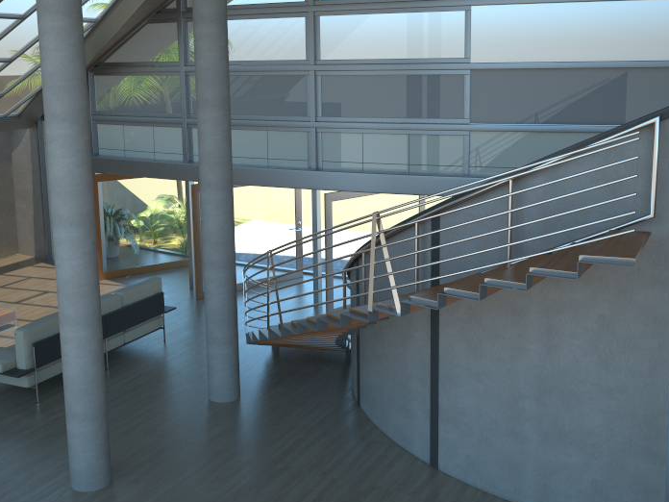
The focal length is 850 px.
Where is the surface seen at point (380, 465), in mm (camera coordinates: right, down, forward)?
(453, 2124, 8565)

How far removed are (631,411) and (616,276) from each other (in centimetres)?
113

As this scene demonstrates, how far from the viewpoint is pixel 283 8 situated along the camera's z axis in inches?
517

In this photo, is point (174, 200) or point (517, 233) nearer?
point (517, 233)

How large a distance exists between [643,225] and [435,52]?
631cm

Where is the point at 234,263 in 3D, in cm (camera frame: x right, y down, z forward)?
(-117, 14, 994)

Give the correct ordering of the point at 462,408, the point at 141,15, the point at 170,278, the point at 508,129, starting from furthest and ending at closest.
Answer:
the point at 170,278 > the point at 141,15 > the point at 508,129 > the point at 462,408

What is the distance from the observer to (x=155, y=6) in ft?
46.7

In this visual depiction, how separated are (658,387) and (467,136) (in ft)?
20.3

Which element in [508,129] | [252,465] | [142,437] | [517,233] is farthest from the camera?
[508,129]

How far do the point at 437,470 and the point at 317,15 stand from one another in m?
7.39

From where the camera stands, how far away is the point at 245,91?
544 inches

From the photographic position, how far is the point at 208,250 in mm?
9807

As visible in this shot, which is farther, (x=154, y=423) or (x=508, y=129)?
(x=508, y=129)

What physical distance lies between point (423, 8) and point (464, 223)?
699cm

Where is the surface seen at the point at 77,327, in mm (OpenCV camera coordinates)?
(-2338, 692, 7792)

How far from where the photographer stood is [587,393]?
23.6ft

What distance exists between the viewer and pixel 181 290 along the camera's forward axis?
594 inches

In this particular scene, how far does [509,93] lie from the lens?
12079 millimetres

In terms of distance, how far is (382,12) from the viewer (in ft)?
41.0

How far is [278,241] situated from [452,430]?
773cm

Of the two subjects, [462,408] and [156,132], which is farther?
[156,132]

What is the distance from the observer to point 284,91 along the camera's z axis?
13.5 metres
